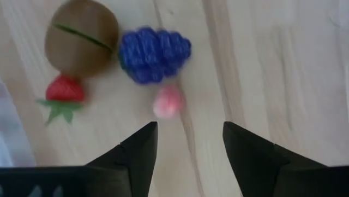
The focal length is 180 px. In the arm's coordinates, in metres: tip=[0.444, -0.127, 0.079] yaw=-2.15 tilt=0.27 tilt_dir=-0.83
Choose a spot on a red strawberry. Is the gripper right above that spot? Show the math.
Red strawberry: pixel (64, 91)
Spot straight below the gripper: (180, 111)
Offset right in the image: about -0.103 m
Offset up in the image: about 0.024 m
Image right, in the arm's axes = (cos(yaw), sin(yaw)) = (cos(-2.15), sin(-2.15)) = (-0.547, -0.837)
Image up, in the arm's axes = (-sin(yaw), cos(yaw)) = (0.837, -0.547)
Move = offset right * image right + offset up * image up = -0.103 * (-0.547, -0.837) + 0.024 * (0.837, -0.547) = (0.076, 0.073) m
Target = tip + move = (0.444, -0.127) + (0.076, 0.073) = (0.520, -0.054) m
Length of the move = sqrt(0.076^2 + 0.073^2) = 0.105 m
Lined up (within 0.02 m)? 0.105 >= 0.02, so no
